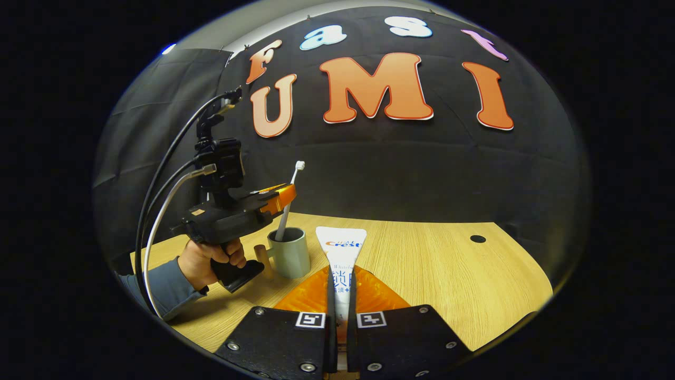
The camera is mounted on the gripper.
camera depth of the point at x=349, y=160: 0.550 m
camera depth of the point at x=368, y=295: 0.091 m
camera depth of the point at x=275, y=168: 0.687 m
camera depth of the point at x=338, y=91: 0.467 m
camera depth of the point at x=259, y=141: 0.676 m
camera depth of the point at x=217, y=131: 0.742 m
